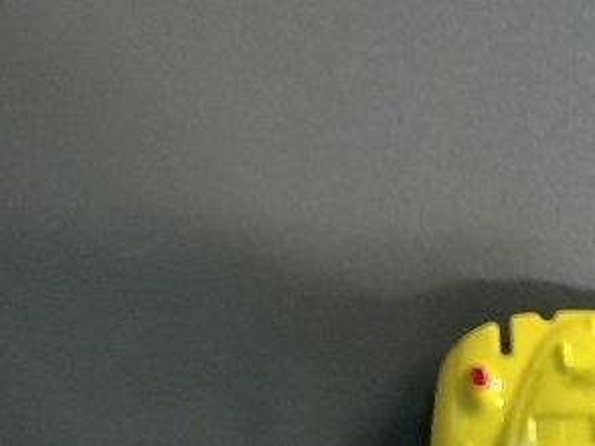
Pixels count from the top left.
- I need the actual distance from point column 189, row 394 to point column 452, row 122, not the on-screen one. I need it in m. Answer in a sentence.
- I get 0.061 m.
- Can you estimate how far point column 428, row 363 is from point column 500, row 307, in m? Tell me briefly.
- About 0.015 m.
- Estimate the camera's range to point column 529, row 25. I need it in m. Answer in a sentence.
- It's about 0.132 m away.
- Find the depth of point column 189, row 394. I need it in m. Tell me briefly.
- 0.155 m, roughly.
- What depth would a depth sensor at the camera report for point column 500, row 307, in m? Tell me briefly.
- Roughly 0.145 m.
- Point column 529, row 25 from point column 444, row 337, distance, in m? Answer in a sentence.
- I'd say 0.050 m.
